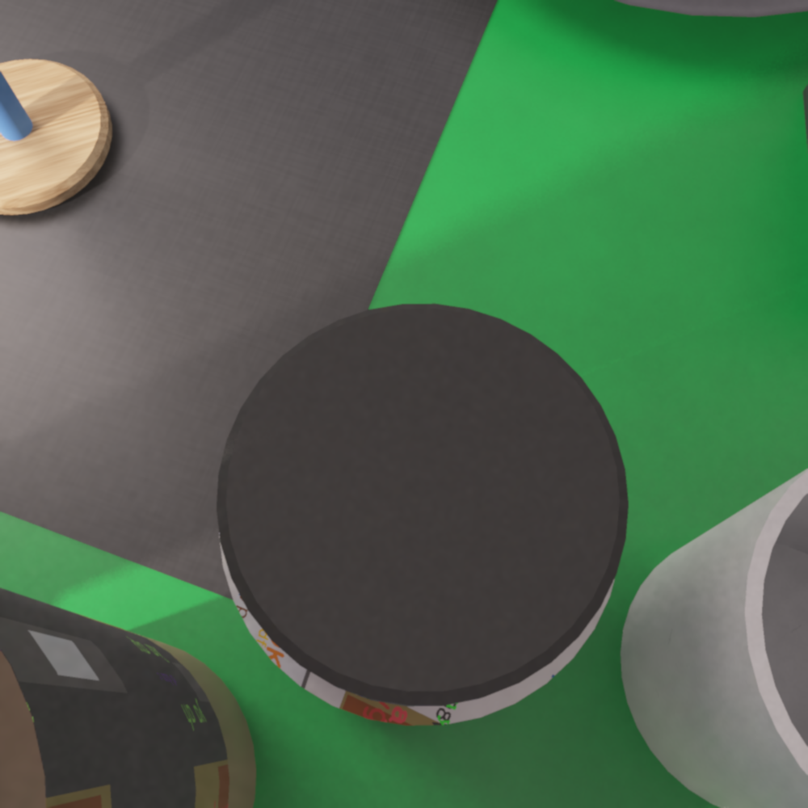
Q: The jar seen at (421, 513) to the spot at pixel (65, 290), how far? I need it in millimetres.
A: 187 mm
Q: Can you tell how far the jar seen at (421, 513) is from the camera? I need it in millimetres.
A: 148 mm
Q: what depth is the spot at pixel (472, 725) at
I need it in millimetres.
A: 243 mm
Q: Which sits in front relative to the camera, the spot at pixel (504, 324) or the spot at pixel (60, 562)?
A: the spot at pixel (504, 324)
Q: The spot at pixel (279, 109) or the spot at pixel (437, 546), which one's closer?
A: the spot at pixel (437, 546)
